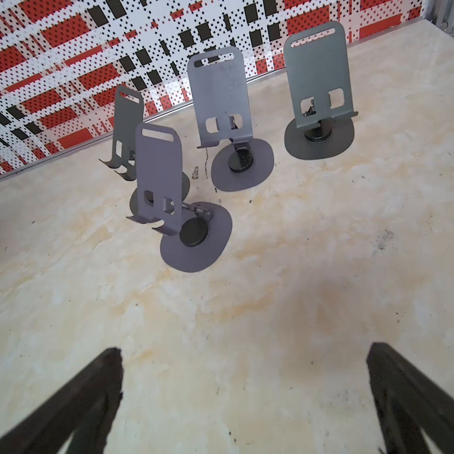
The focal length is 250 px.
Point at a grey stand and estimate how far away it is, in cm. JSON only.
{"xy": [322, 145], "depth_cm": 30.2}
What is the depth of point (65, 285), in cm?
30.1
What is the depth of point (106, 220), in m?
0.340
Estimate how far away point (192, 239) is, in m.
0.279
